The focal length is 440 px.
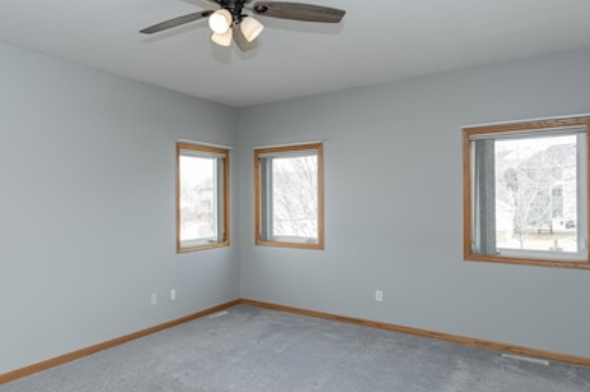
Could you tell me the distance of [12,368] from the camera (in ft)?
10.1

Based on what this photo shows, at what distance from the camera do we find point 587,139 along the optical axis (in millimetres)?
4101

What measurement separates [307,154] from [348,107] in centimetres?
74

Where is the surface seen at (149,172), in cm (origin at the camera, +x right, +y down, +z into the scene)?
(-155, -25, 444)

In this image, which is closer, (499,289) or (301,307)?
(499,289)

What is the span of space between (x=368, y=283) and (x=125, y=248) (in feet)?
8.69

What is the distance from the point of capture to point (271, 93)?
5095 mm

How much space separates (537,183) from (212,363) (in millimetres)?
3288

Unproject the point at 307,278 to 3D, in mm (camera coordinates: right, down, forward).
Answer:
(124, 1000, 5318)

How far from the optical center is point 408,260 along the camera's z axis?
4.78 m

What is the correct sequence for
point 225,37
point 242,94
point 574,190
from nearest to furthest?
1. point 225,37
2. point 574,190
3. point 242,94

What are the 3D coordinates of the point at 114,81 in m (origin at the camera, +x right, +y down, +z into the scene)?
(-1.76, -1.12, 4.03)

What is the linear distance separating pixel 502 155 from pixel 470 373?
78.7 inches

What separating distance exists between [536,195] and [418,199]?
0.97 m

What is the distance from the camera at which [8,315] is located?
121 inches

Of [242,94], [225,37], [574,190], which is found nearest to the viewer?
[225,37]

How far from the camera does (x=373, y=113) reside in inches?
196

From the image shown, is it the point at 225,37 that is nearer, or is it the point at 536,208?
the point at 225,37

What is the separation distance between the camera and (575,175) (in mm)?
4183

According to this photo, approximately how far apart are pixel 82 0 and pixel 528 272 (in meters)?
4.20

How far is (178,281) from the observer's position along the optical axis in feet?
15.6

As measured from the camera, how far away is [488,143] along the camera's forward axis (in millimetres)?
4503
